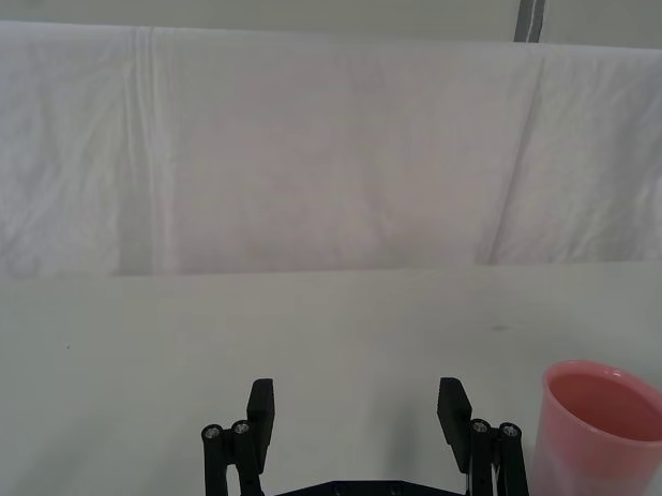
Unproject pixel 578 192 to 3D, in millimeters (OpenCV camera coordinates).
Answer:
(376, -85, 638)

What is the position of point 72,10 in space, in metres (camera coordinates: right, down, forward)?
(-0.327, -0.301, 0.532)

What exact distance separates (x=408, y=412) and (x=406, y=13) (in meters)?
0.524

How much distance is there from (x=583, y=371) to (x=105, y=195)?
556 millimetres

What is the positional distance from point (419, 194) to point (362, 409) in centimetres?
34.4

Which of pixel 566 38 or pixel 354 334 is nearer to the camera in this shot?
pixel 354 334

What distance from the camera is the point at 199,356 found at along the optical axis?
41.0 cm

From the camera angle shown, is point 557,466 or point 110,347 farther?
point 110,347

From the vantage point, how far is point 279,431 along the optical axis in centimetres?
33.0

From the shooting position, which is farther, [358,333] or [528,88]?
[528,88]

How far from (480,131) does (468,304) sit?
239mm

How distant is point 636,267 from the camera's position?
62.9 centimetres

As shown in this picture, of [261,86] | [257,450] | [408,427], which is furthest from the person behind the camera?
[261,86]

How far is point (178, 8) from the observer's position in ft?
1.807

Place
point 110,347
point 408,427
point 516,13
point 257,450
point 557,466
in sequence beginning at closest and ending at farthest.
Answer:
1. point 257,450
2. point 557,466
3. point 408,427
4. point 110,347
5. point 516,13

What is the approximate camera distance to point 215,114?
0.523m

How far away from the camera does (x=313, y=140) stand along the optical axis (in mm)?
552

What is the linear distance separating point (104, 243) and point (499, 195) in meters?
0.564

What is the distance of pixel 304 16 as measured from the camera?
577 mm

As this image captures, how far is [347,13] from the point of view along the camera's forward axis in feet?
1.906

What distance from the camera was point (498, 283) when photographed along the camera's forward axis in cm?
56.2

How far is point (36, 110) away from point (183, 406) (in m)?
0.399

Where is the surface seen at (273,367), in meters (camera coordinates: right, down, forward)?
(-0.054, 0.112, 0.398)
